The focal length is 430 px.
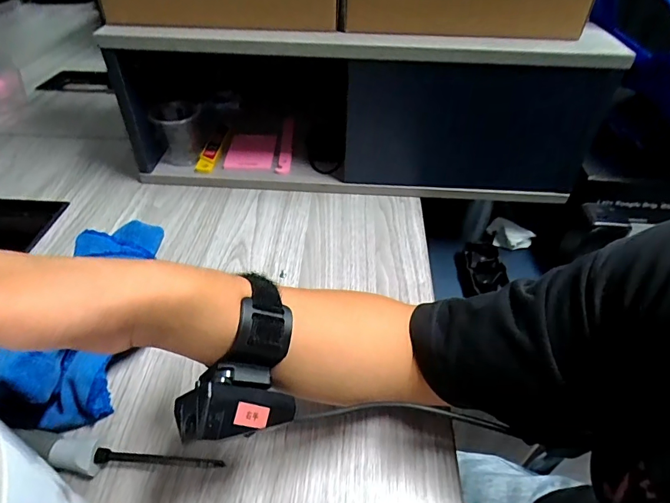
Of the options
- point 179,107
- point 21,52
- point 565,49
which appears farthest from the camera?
point 21,52

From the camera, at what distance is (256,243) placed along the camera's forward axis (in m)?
0.53

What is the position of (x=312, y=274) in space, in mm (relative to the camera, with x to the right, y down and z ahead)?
(-26, 26, 493)

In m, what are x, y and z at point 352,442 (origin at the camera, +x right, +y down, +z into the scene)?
(0.014, 0.157, 0.355)

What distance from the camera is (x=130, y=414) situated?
1.212 ft

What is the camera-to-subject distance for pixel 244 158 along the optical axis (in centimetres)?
63.5

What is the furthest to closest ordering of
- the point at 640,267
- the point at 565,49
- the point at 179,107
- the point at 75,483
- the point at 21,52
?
the point at 21,52, the point at 179,107, the point at 565,49, the point at 75,483, the point at 640,267

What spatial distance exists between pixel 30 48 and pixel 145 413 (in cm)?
152.4

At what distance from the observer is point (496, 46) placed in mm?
480

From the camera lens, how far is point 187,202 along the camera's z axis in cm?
58.7

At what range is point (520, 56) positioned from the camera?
484 mm

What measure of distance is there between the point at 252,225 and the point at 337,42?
9.43 inches

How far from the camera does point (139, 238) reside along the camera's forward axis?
0.44m

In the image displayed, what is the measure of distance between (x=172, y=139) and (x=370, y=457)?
501 mm

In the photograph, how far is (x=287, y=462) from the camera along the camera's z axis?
1.124 feet

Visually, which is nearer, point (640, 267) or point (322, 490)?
point (640, 267)

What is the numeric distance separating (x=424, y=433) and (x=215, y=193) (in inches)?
16.31

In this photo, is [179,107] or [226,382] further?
[179,107]

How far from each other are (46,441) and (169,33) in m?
0.42

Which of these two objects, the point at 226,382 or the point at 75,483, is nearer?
the point at 226,382

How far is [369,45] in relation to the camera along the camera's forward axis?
479 millimetres

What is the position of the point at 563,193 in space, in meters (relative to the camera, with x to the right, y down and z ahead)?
(0.312, -0.079, 0.591)

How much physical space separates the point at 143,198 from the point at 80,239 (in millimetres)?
172
